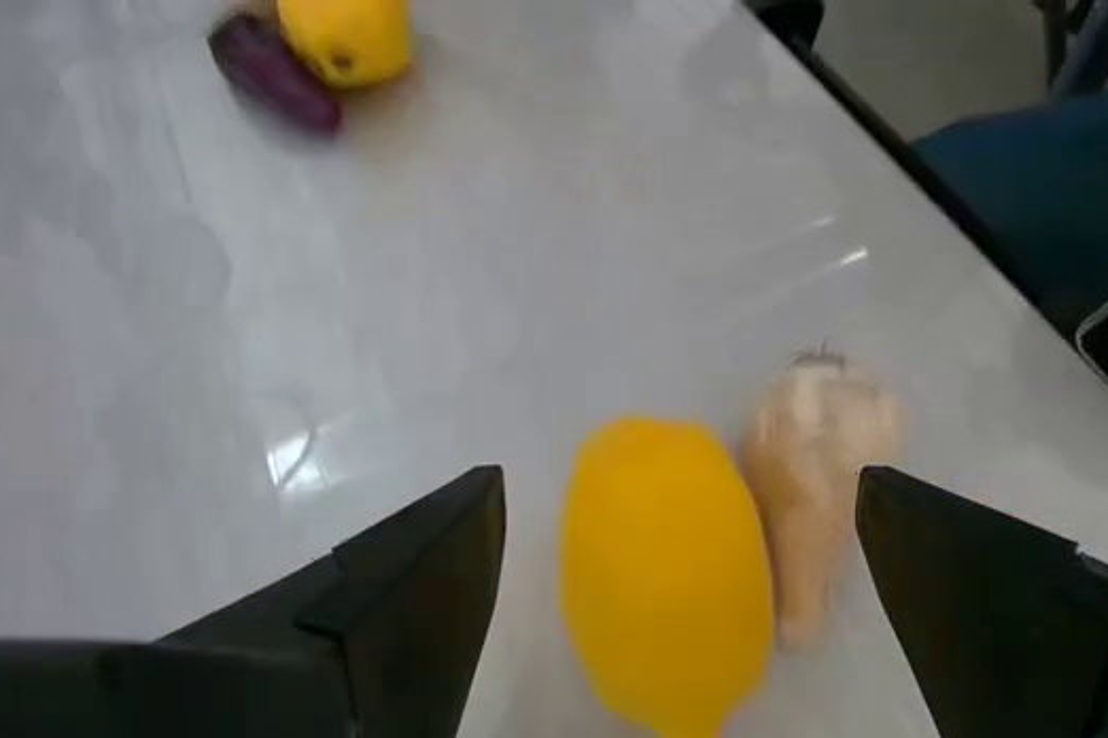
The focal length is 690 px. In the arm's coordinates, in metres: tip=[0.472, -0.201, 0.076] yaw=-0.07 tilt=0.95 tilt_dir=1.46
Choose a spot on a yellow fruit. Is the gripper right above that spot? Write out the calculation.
Yellow fruit: at (665, 577)
Spot straight below the gripper: (674, 554)
Offset right in the picture ≈ -0.002 m
Offset up in the picture ≈ -0.003 m
Picture right, in the arm's axes = (cos(yaw), sin(yaw)) = (cos(-0.07), sin(-0.07)) = (0.998, -0.070)
Picture up, in the arm's axes = (-sin(yaw), cos(yaw)) = (0.070, 0.998)
Move = offset right · picture right + offset up · picture up = -0.002 · (0.998, -0.070) + (-0.003) · (0.070, 0.998) = (-0.002, -0.003) m
Target = tip + move = (0.472, -0.201) + (-0.002, -0.003) = (0.470, -0.204) m
Distance to move = √((-0.002)² + (-0.003)²) = 0.004 m
Lined up (within 0.02 m)? 0.004 < 0.02, so yes
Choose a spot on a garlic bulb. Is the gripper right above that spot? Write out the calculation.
Garlic bulb: at (816, 486)
Spot straight below the gripper: (674, 554)
Offset right in the picture ≈ 0.033 m
Offset up in the picture ≈ 0.021 m
Picture right, in the arm's axes = (cos(yaw), sin(yaw)) = (cos(-0.07), sin(-0.07)) = (0.998, -0.070)
Picture up, in the arm's axes = (-sin(yaw), cos(yaw)) = (0.070, 0.998)
Move = offset right · picture right + offset up · picture up = 0.033 · (0.998, -0.070) + 0.021 · (0.070, 0.998) = (0.034, 0.019) m
Target = tip + move = (0.472, -0.201) + (0.034, 0.019) = (0.506, -0.182) m
Distance to move = √(0.034² + 0.019²) = 0.039 m
Lined up (within 0.02 m)? 0.039 ≥ 0.02, so no
